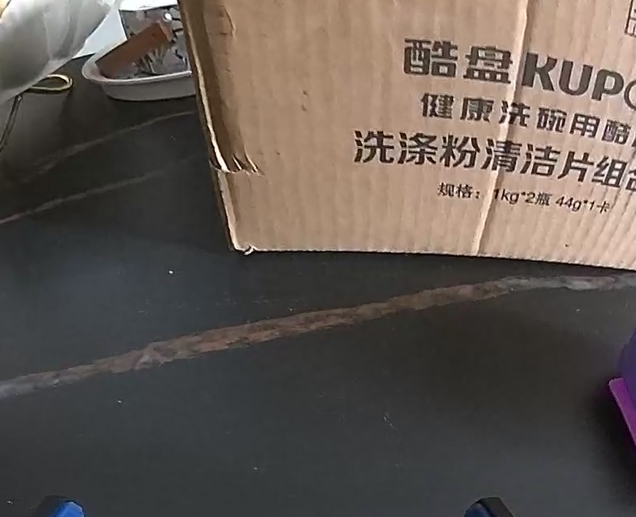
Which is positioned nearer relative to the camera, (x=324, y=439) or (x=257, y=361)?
(x=324, y=439)

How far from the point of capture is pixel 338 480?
138 millimetres

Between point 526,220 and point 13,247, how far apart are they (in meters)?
0.26

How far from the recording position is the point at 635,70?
134 millimetres

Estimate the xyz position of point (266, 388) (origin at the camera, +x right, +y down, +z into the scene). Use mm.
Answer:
(-17, 45, 163)

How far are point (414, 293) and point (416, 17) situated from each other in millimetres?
107

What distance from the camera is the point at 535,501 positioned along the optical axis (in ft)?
0.42

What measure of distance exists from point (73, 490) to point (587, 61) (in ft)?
0.73

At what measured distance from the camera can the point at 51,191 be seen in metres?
0.28

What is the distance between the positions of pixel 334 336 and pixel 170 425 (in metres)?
0.07

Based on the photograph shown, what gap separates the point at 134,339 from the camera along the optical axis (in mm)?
182

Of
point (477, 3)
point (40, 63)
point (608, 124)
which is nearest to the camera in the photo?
point (477, 3)

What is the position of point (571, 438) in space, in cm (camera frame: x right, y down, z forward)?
(8.9, 5.6, 14.4)

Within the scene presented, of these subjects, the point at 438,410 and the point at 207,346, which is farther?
the point at 207,346

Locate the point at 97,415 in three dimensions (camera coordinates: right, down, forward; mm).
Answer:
(-79, 54, 157)

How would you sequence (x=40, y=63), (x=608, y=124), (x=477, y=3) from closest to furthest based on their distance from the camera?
(x=477, y=3), (x=608, y=124), (x=40, y=63)

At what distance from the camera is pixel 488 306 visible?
18.8 cm

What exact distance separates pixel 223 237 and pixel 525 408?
0.15m

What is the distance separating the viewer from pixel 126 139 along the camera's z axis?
1.034 ft

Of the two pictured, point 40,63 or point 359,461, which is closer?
point 359,461

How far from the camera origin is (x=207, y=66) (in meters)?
0.15

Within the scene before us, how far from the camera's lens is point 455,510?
129 millimetres

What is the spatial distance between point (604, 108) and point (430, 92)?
0.06 meters
